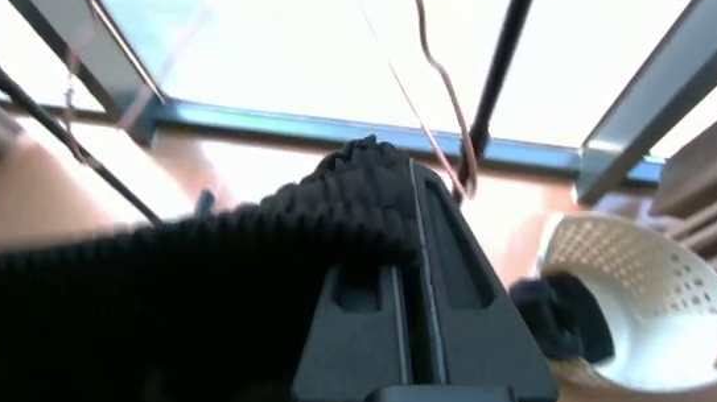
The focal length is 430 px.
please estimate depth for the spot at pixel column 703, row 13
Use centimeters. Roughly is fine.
Approximately 82cm.
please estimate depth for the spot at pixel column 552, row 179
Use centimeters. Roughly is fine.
Approximately 139cm.
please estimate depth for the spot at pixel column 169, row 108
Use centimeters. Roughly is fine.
Approximately 151cm.
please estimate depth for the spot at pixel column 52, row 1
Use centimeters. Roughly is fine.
Approximately 106cm.
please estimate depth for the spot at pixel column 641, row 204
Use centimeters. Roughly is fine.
Approximately 137cm.
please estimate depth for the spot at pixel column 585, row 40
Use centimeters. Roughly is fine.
Approximately 100cm.
